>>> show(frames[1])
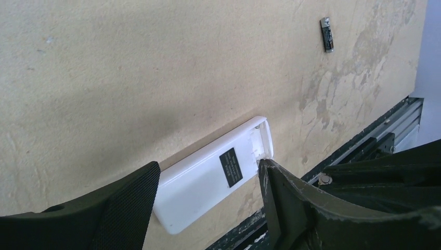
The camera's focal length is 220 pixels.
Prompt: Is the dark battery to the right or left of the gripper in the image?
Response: Right.

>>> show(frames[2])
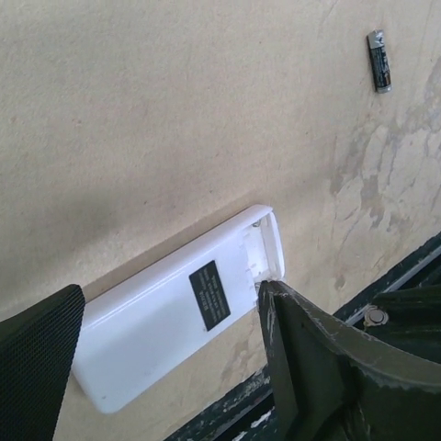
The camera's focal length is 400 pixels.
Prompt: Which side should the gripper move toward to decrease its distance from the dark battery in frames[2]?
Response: Right.

